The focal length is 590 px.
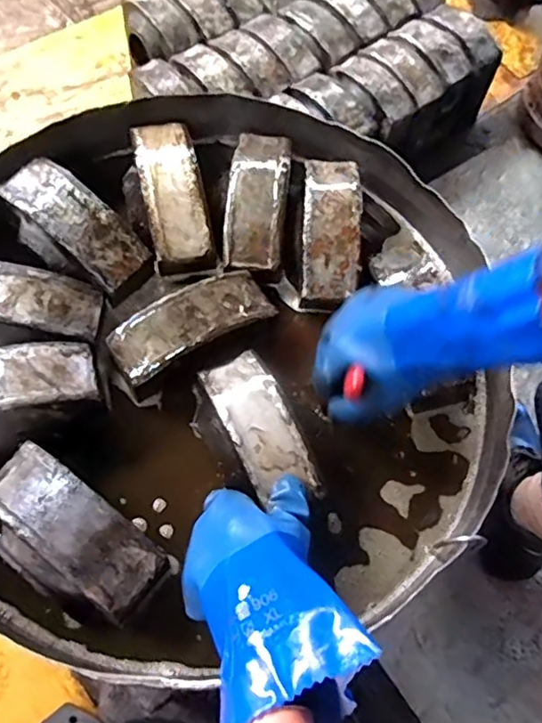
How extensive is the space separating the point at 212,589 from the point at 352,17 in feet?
3.351

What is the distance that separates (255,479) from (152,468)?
0.381 ft

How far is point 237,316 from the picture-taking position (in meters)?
0.564

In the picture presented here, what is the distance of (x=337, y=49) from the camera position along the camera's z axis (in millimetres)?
1055

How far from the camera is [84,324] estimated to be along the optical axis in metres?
0.568

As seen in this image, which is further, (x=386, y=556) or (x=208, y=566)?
(x=386, y=556)

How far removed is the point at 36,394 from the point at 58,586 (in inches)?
6.32

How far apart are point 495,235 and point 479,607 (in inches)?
25.36

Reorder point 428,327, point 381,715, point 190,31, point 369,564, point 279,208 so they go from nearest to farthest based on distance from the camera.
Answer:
point 428,327
point 369,564
point 279,208
point 381,715
point 190,31

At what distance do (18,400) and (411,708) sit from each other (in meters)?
0.653

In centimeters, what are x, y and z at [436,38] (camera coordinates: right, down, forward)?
(27.9, -53.4, 103.9)

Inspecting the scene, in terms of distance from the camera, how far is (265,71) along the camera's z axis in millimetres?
1013

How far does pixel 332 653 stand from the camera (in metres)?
0.331

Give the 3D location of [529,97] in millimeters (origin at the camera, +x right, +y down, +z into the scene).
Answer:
(480, -480, 1129)

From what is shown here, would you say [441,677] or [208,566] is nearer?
[208,566]

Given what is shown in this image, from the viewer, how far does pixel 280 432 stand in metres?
0.512

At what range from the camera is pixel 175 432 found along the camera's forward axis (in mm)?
570

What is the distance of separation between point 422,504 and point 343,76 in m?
0.762

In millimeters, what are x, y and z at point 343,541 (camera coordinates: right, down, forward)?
(67, 170, 534)

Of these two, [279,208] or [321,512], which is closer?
[321,512]

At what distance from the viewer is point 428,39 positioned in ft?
3.413

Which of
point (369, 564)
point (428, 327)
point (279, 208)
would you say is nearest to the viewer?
point (428, 327)

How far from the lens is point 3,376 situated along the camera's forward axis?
0.512 meters
